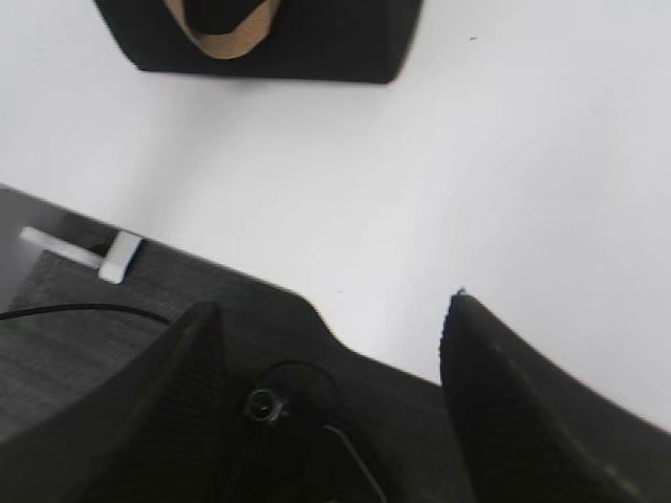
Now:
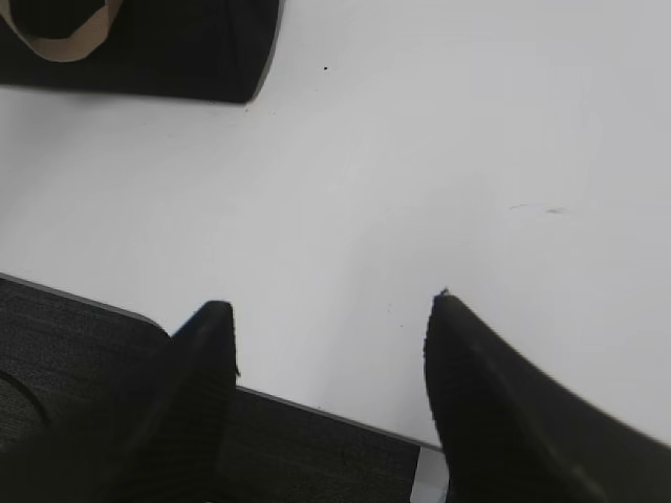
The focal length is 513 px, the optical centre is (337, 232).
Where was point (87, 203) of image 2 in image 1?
[251, 187]
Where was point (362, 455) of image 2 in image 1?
hidden
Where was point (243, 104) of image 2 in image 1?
[387, 84]
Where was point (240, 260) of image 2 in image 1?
[386, 244]
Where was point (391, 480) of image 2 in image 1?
hidden
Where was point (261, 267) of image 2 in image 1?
[406, 252]
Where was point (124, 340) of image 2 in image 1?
hidden
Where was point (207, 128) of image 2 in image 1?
[353, 111]
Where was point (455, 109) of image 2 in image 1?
[616, 82]
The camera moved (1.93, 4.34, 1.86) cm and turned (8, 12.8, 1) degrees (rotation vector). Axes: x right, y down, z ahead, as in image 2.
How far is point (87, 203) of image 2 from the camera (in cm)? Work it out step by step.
In image 1: (251, 187)
Lens distortion: small
With the camera's turn undone = (251, 187) rotated by (-8, -12.8, -1) degrees = (126, 261)
Disparity in y = 261 - 203 = 58 px
Pixels from centre = 261 - 232 = 29 px
Depth = (focal length * move down - pixels from centre * move ahead) / disparity = (513 * 4.34 - 29 * 1.86) / 58 = (2226.42 - 53.94) / 58 = 2172.48 / 58 = 37.5 cm
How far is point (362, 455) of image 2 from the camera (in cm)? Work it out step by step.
In image 1: hidden, so can't triangulate
Depth by eye ≈ 108.0 cm
